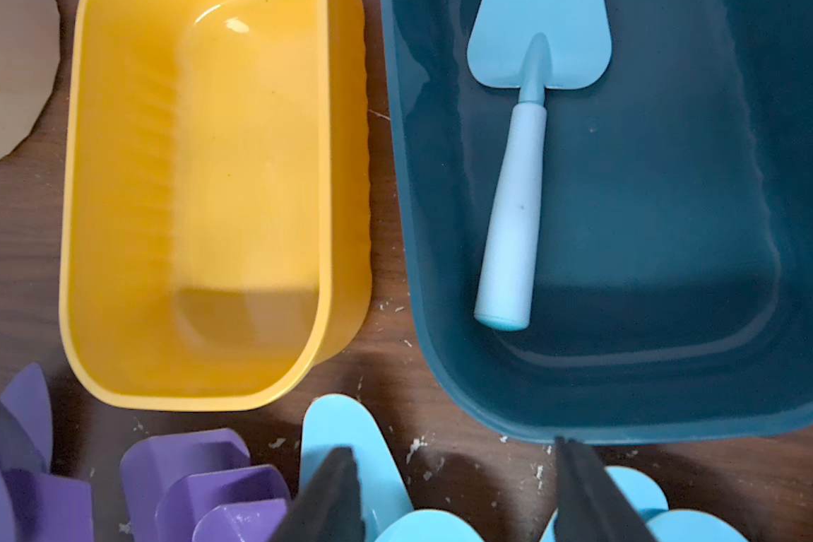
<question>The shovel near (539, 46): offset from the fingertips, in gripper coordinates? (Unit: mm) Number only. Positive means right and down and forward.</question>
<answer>(54, -46, 184)</answer>
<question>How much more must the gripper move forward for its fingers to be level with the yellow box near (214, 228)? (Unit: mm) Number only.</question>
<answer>214</answer>
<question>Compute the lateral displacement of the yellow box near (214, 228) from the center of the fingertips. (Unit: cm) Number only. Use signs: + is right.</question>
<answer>-14.5</answer>
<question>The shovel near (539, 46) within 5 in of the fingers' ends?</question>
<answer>no</answer>
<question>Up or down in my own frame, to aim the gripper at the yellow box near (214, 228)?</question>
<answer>down</answer>
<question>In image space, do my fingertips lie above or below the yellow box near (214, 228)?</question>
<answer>below</answer>
